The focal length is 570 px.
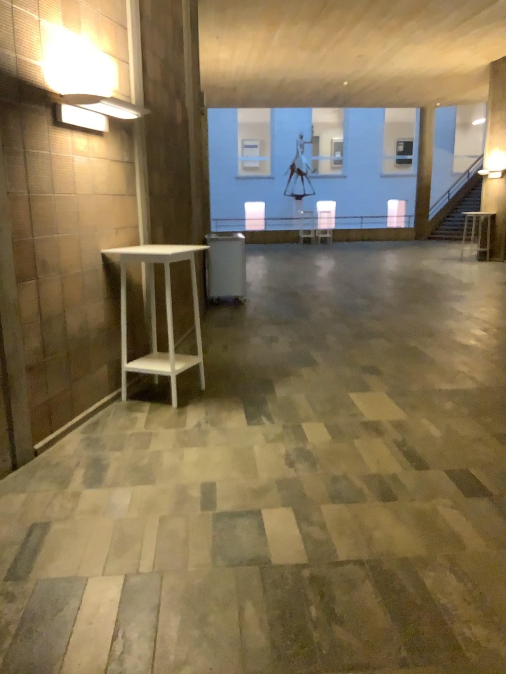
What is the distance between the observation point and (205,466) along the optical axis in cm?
331

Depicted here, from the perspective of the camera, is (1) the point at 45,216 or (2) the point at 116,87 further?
(2) the point at 116,87

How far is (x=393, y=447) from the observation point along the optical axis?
138 inches

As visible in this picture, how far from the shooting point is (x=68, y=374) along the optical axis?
12.4 feet

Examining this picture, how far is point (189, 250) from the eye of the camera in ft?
14.3

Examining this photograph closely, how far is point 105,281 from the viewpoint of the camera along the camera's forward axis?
13.9ft

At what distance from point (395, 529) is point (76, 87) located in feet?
10.8

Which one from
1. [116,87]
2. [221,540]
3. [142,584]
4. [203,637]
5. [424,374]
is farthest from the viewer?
[424,374]

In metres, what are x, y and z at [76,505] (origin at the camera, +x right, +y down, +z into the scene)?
(-0.89, 0.89, 2.88)

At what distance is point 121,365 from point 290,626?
2724 mm

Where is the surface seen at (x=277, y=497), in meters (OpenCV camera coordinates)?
(0.13, 0.87, 2.94)

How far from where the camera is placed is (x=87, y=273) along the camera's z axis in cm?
397

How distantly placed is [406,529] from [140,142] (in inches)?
141

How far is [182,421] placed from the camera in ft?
13.1

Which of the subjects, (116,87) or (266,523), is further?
(116,87)

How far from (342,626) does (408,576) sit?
1.35 ft

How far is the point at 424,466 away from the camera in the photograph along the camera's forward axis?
10.7ft

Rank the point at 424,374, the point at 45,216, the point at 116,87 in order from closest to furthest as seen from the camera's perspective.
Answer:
1. the point at 45,216
2. the point at 116,87
3. the point at 424,374

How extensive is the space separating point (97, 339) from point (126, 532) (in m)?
1.83

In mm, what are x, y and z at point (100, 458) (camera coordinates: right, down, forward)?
(-911, 772, 3410)

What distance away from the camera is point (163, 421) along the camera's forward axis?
3.98 meters

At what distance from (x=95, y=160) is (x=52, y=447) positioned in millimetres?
1982

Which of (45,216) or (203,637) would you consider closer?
(203,637)
